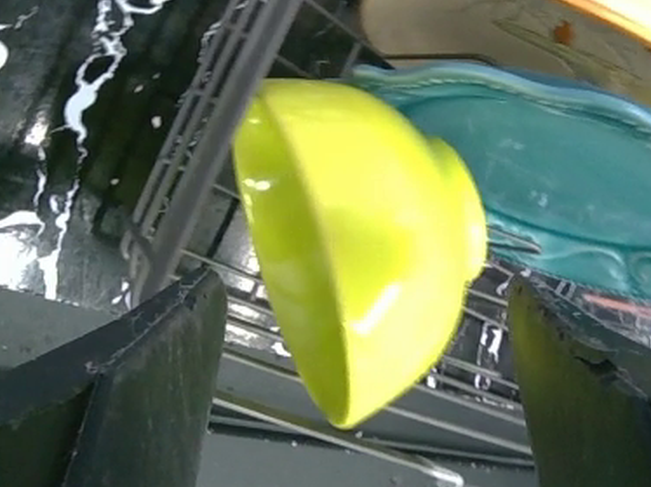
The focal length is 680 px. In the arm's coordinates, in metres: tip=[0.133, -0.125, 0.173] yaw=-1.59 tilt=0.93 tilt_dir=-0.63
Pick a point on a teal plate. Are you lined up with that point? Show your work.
Teal plate: at (627, 206)
Where the gripper would land if lowered vertically: (141, 211)
Offset right in the picture ≈ 0.161 m
Offset up in the picture ≈ 0.003 m
Picture right, in the arm's axes = (cos(yaw), sin(yaw)) = (cos(-1.59), sin(-1.59)) = (-0.019, -1.000)
Picture up, in the arm's axes = (-sin(yaw), cos(yaw)) = (1.000, -0.019)
Move = offset right × picture right + offset up × picture up = 0.161 × (-0.019, -1.000) + 0.003 × (1.000, -0.019) = (0.000, -0.161) m
Goal = tip + move = (0.133, -0.125) + (0.000, -0.161) = (0.133, -0.286) m
Length of the move = √(0.000² + (-0.161)²) = 0.161 m
Lined up (within 0.02 m)? 0.161 ≥ 0.02, so no
